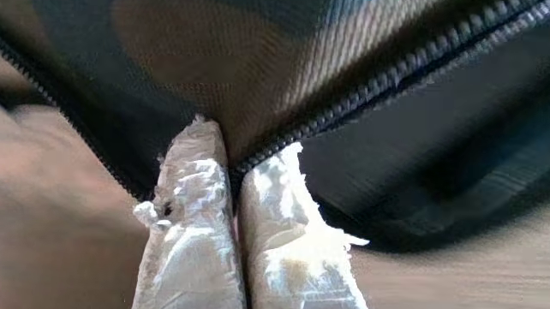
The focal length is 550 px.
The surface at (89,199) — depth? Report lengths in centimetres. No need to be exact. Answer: 40 centimetres
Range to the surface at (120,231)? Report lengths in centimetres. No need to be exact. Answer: 42 centimetres
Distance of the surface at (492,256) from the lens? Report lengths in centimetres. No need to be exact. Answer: 35 centimetres
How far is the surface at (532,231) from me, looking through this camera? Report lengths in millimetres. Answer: 330 millimetres
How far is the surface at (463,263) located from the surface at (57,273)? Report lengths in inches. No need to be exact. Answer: 13 inches
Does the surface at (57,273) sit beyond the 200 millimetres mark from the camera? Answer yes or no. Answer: yes
